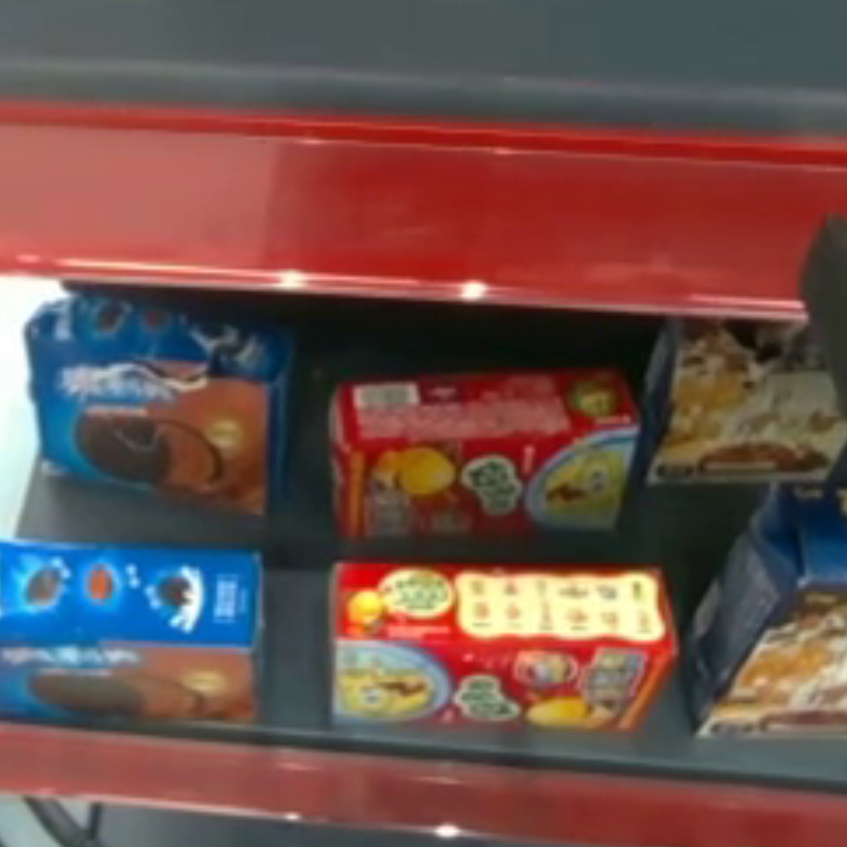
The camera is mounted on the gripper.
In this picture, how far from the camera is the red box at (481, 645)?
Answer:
Depth: 49.4 cm.
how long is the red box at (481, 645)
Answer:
Probably 14.4 cm.
